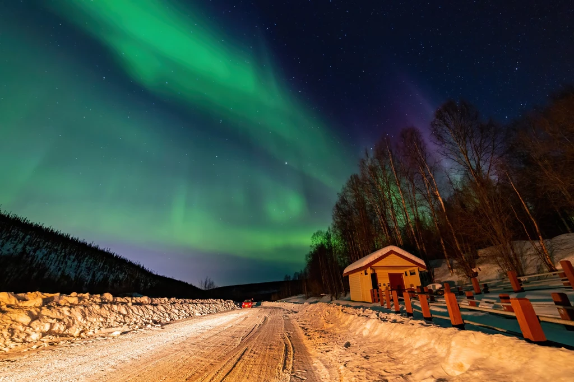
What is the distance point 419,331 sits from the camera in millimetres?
5352

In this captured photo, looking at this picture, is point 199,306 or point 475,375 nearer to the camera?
point 475,375

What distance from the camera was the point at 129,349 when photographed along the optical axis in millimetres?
7000

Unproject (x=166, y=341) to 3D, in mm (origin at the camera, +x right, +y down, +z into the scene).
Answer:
(-4247, 5312, 8125)

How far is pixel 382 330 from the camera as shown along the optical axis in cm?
675

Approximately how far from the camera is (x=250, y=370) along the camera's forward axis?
5133 mm

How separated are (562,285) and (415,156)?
18.0m

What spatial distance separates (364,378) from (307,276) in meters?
70.5

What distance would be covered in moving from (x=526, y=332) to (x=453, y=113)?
23.3m

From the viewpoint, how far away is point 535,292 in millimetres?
9844

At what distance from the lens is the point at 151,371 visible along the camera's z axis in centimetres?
501

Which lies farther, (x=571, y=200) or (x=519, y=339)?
(x=571, y=200)

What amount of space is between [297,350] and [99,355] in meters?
5.49

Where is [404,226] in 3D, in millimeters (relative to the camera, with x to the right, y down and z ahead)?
(15502, 4603, 30359)

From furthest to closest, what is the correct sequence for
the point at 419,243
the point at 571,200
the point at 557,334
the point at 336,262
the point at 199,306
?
the point at 336,262
the point at 419,243
the point at 199,306
the point at 571,200
the point at 557,334

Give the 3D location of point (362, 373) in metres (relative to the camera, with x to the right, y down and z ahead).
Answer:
(1.50, 3.62, 4.57)

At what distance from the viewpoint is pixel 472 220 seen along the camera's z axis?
1912cm

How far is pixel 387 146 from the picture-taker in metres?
30.0

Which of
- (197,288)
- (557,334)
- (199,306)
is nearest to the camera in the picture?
(557,334)

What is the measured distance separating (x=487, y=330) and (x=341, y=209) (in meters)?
31.4

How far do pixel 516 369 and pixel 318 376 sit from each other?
3320 mm

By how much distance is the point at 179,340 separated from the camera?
27.3ft

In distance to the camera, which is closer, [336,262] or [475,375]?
[475,375]
